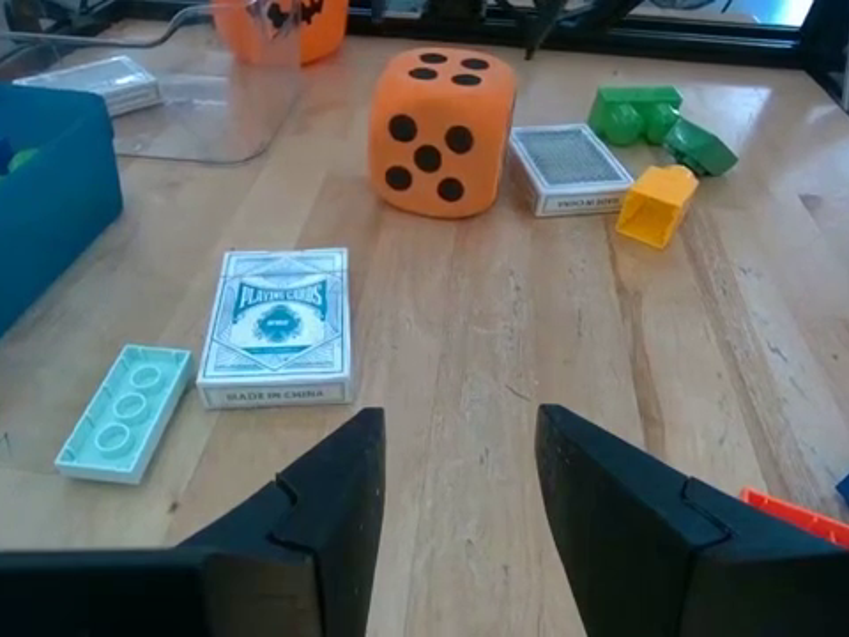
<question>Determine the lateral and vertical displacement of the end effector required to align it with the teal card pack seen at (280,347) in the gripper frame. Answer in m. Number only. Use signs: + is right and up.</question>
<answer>(-0.066, -0.042)</answer>
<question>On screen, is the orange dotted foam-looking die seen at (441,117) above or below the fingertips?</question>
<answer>above</answer>
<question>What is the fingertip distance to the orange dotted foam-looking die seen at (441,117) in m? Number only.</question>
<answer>0.254</answer>
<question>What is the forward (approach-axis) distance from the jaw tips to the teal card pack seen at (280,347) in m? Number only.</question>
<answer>0.141</answer>
